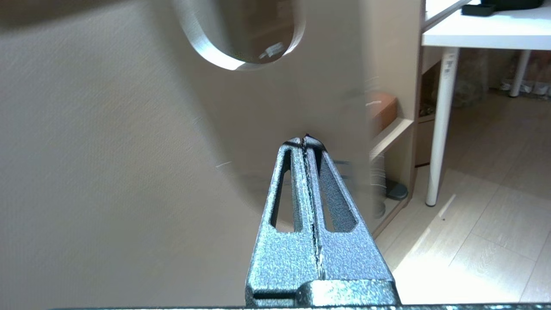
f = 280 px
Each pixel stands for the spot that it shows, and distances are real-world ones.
Point x=476, y=115 and point x=522, y=118 are 0.21 m apart.
Comparing how far point x=498, y=132 and point x=403, y=231 are from the camera, the nearer is point x=403, y=231.
Point x=522, y=118 is at a depth of 1.49 m.
The front-to-back separation from point x=94, y=263 back to point x=481, y=102 is 1.47 m.
The depth at point x=463, y=255 is 1.01 m.
distance from point x=481, y=102 to point x=403, y=231 is roughly 1.07 m
